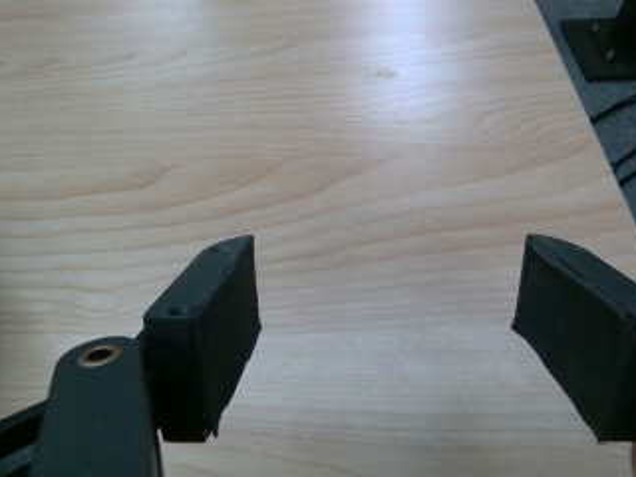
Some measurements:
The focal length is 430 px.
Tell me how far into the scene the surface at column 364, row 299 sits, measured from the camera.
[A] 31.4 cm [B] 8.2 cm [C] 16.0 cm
C
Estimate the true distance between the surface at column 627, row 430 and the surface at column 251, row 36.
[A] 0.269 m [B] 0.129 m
A
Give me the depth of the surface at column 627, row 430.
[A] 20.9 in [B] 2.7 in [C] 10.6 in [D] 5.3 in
B
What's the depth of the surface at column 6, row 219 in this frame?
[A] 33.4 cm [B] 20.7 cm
B
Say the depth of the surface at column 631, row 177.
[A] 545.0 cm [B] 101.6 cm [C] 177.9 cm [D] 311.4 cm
B
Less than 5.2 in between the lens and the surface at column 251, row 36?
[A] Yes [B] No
B
